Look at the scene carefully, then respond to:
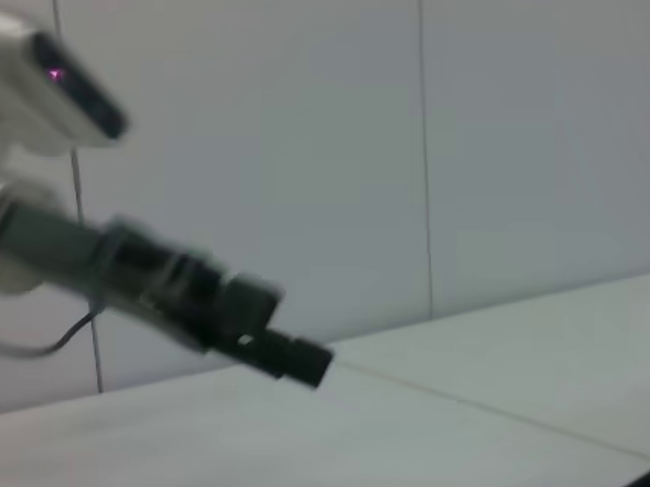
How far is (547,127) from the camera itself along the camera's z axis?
1.095 m

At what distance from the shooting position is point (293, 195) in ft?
3.039

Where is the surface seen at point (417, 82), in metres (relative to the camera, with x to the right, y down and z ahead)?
(0.099, -0.172, 0.991)

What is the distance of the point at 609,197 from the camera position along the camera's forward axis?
1.164 metres

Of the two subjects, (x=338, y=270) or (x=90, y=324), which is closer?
(x=90, y=324)

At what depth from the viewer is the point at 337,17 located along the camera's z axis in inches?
36.63

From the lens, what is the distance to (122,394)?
82.4 centimetres

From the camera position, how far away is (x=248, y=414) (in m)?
0.730

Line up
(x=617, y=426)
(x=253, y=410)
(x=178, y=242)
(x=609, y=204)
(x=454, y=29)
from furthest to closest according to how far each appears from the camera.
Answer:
(x=609, y=204)
(x=454, y=29)
(x=178, y=242)
(x=253, y=410)
(x=617, y=426)

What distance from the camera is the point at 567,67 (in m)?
1.100

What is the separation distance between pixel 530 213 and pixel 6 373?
2.016 ft

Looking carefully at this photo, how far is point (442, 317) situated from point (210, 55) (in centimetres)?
39.5

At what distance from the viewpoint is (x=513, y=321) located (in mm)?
995

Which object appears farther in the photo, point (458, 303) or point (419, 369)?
point (458, 303)

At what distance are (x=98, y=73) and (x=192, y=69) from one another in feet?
0.284

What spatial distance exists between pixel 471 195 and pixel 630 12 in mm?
327

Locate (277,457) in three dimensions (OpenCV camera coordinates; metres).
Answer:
(-0.032, 0.147, 0.629)

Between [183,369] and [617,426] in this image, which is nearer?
[617,426]

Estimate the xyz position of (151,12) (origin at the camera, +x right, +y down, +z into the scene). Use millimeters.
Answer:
(-152, -202, 832)

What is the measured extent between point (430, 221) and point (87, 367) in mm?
401

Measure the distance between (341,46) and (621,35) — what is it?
1.343 feet

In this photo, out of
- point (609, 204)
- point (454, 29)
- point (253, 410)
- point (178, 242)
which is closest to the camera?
point (253, 410)

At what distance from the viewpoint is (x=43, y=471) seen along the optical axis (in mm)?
641
